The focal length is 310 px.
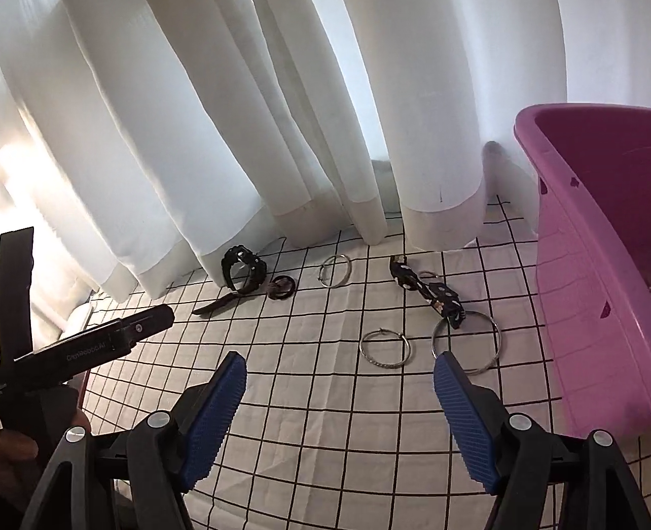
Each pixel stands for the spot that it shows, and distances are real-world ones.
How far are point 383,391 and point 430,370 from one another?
0.049 meters

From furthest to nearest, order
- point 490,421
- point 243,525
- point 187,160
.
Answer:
1. point 187,160
2. point 243,525
3. point 490,421

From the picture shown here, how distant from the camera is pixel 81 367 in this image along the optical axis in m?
0.132

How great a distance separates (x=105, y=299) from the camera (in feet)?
2.072

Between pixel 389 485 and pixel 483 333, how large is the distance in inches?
6.65

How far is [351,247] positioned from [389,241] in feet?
0.170

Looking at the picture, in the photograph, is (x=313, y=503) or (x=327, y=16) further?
(x=327, y=16)

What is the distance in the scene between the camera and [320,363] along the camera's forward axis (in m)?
0.319

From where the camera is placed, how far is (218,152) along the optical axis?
366 mm

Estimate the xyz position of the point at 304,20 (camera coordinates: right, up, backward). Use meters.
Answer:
(-0.022, 0.223, -0.219)

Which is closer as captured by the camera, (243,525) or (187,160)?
(243,525)

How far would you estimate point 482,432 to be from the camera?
6.6 cm

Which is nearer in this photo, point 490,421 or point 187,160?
point 490,421

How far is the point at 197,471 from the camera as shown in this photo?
64 millimetres

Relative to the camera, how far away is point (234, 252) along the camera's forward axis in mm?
442

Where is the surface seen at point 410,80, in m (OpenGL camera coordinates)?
(0.068, 0.153, -0.218)

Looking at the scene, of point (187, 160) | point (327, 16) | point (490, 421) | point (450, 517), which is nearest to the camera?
point (490, 421)

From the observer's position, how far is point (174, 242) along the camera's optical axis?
0.499m

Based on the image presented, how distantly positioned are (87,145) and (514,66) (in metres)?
0.549

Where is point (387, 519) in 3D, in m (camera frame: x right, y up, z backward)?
(0.049, -0.208, -0.189)

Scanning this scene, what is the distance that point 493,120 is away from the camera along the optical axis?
0.306 metres

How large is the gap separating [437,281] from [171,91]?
1.252 feet

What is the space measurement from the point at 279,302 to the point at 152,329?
0.721 feet
